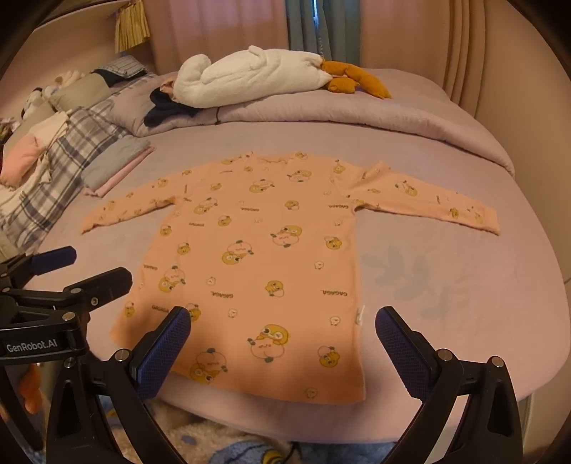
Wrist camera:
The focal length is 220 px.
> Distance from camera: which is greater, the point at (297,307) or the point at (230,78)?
The point at (230,78).
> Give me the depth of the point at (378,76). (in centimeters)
~76.4 centimetres.
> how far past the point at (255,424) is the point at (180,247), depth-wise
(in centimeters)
~15.0 centimetres.
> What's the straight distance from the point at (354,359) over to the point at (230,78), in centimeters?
~71.4 centimetres.
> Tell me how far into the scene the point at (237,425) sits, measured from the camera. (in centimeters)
~16.6 centimetres.
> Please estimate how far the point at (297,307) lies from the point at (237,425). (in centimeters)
~15.2 centimetres.
